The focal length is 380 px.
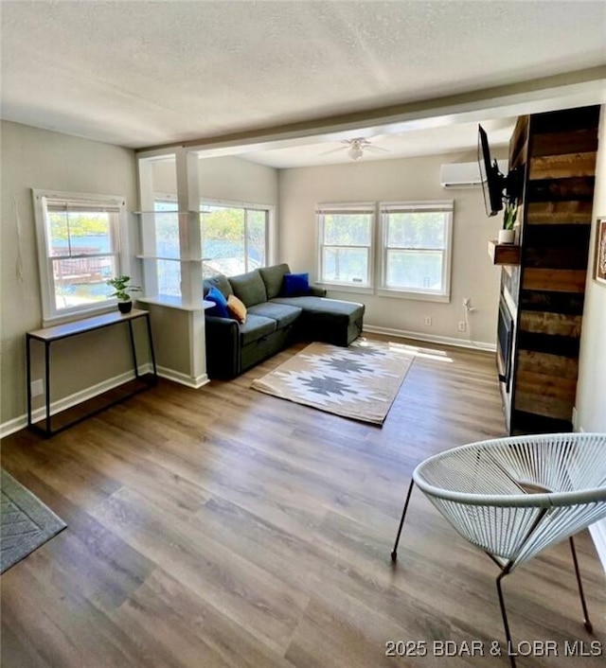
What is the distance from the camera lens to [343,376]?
3.98 m

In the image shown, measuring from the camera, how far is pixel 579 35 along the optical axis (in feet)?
5.29

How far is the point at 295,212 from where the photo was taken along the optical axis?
6.12m

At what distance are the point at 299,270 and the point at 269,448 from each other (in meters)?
4.03

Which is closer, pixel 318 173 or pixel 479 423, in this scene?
pixel 479 423

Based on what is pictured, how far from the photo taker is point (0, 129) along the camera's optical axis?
8.88 feet

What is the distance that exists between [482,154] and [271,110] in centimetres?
152

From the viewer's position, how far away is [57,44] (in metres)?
1.69

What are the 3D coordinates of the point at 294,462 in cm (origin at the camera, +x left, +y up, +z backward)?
(6, -86, -257)

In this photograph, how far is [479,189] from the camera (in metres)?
4.71

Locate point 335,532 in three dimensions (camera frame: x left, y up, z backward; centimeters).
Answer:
(-17, -103, -198)

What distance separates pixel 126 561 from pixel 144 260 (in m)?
2.93

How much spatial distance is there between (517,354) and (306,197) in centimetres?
422

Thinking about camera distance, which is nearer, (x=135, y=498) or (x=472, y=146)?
(x=135, y=498)

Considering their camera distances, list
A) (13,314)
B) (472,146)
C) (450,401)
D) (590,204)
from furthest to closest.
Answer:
(472,146)
(450,401)
(13,314)
(590,204)

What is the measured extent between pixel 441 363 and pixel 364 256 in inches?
81.8

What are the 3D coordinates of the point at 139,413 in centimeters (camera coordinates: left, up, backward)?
(137, -67, -321)

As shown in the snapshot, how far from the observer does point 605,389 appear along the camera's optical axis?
2008 mm

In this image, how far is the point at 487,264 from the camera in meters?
4.85

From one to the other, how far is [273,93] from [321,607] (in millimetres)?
2662

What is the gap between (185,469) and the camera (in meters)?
2.48

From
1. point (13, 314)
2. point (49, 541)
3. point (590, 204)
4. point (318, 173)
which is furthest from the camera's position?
point (318, 173)
